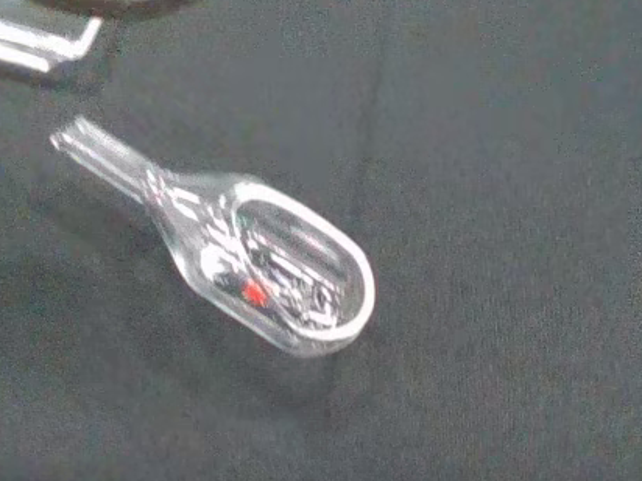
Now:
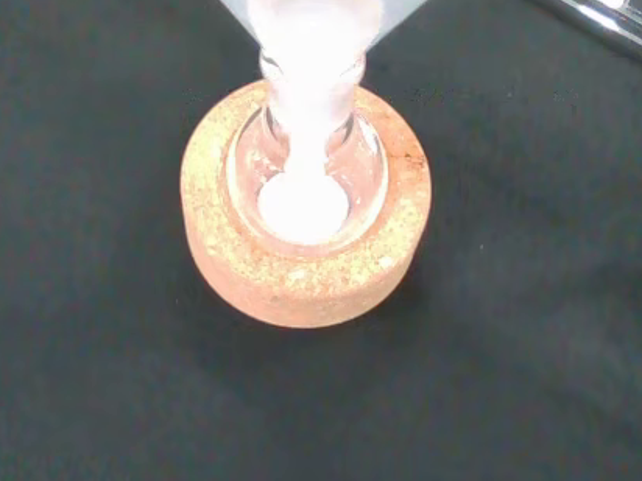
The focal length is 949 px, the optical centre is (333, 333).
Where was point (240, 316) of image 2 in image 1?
out of view
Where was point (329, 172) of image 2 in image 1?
out of view
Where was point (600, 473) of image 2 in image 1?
out of view
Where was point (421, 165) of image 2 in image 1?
out of view
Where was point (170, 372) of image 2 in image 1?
out of view
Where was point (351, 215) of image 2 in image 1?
out of view
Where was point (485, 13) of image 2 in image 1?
out of view
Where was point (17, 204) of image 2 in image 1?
out of view
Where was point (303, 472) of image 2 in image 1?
out of view
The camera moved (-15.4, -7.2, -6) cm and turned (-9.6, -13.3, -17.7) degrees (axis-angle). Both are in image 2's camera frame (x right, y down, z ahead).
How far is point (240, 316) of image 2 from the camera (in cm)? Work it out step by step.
In image 1: out of view, so can't triangulate
Depth by eye ≈ 31.3 cm
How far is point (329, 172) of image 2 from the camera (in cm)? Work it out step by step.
In image 1: out of view, so can't triangulate
Depth by eye ≈ 29.0 cm
